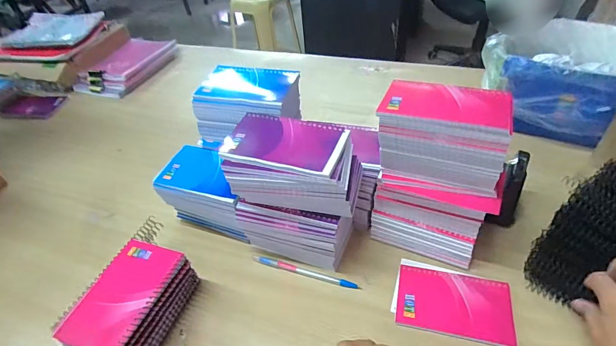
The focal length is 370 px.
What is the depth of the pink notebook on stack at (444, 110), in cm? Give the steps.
Edges: (383, 96), (512, 113)
True size parallel to the image plane ≈ 14.0 cm
Size in the image = √((512 - 383)² + (113 - 96)²) = 130 px
Distance = focal length · true size / size in the image = 370 · 14.0 / 130 = 39.8 cm
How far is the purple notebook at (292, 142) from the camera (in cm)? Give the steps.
Edges: (224, 140), (340, 159)
True size parallel to the image plane ≈ 13.2 cm
Size in the image = √((340 - 224)² + (159 - 140)²) = 118 px
Distance = focal length · true size / size in the image = 370 · 13.2 / 118 = 41.4 cm
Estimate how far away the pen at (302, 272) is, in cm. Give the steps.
Edges: (255, 257), (359, 287)
True size parallel to the image plane ≈ 14.2 cm
Size in the image = √((359 - 255)² + (287 - 257)²) = 108 px
Distance = focal length · true size / size in the image = 370 · 14.2 / 108 = 48.6 cm
